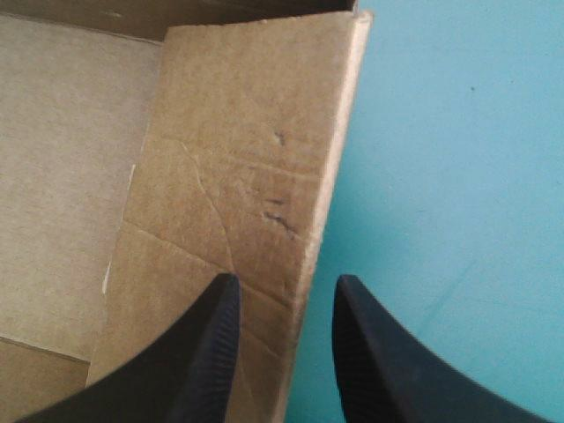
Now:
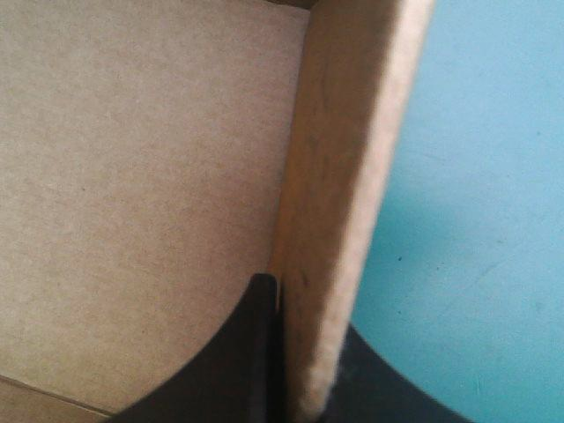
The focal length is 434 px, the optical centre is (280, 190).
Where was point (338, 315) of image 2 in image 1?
moved
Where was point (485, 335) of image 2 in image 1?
hidden
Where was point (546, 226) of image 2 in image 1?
hidden
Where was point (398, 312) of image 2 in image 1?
hidden
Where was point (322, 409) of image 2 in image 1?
on the gripper
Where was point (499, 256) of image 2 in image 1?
hidden
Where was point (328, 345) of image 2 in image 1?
moved
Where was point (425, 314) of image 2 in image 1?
hidden
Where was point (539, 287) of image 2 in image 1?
hidden
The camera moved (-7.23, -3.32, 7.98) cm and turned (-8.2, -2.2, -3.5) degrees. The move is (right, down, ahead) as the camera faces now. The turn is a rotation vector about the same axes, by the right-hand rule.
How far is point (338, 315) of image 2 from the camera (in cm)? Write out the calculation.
Match in image 1: it moved, so can't triangulate
Depth by eye ≈ 7.0 cm
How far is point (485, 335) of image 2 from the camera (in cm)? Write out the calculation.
Match in image 1: hidden, so can't triangulate
Depth by eye ≈ 16.2 cm
